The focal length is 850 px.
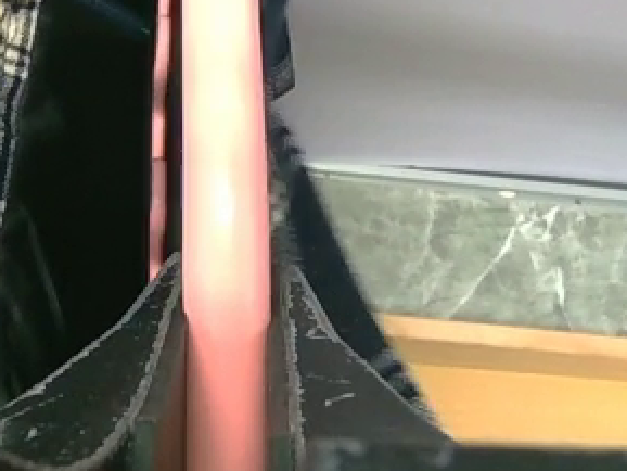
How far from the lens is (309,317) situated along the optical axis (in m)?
0.115

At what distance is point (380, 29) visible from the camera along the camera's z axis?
558mm

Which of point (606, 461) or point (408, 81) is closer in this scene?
point (606, 461)

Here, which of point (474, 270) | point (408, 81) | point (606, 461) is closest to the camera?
point (606, 461)

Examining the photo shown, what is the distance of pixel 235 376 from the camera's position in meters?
0.093

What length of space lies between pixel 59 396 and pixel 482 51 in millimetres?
534

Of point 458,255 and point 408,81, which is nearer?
point 408,81

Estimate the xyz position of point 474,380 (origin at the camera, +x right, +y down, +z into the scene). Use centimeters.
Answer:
(11.6, 10.4, 62.8)

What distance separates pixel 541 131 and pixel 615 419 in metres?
0.221

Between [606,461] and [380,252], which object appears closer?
[606,461]

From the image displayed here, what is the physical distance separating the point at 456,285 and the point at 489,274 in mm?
30

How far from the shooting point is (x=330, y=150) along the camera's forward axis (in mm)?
690

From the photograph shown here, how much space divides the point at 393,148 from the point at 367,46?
0.430ft

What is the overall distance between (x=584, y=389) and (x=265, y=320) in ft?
1.887

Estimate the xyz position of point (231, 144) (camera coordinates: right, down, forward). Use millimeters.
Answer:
(-12, -13, 119)

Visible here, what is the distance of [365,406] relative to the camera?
0.085 meters

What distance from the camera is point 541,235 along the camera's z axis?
70.3 cm

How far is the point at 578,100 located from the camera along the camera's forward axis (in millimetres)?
632

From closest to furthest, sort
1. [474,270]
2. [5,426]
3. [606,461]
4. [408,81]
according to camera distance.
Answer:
[606,461]
[5,426]
[408,81]
[474,270]

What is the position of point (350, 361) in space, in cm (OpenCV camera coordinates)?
(0.4, 1.4, 9.9)

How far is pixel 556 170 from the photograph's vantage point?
2.371ft

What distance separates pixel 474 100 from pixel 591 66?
3.36 inches

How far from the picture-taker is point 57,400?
8.4 cm
